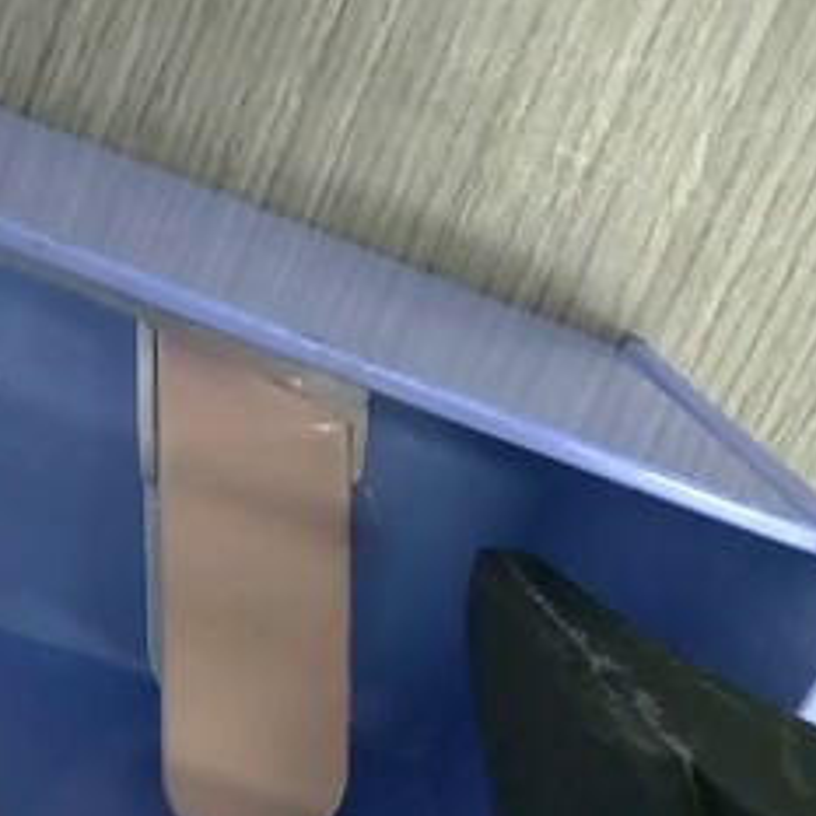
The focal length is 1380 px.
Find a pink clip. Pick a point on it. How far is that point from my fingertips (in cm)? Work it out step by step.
Where the fingertips would meet: at (217, 562), depth ≈ 14.9 cm
Pink clip: at (253, 649), depth ≈ 15.8 cm
Ahead = object depth - fingertip depth = 15.8 - 14.9 = 0.9 cm
Right of the fingertips ≈ 0.4 cm
Down from the fingertips ≈ 1.1 cm
Total distance = √(ahead² + right² + down²) = √(0.9² + 0.4² + 1.1²) = 1.5 cm
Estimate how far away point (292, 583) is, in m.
0.157
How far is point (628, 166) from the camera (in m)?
0.183
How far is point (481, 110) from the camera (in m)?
0.180
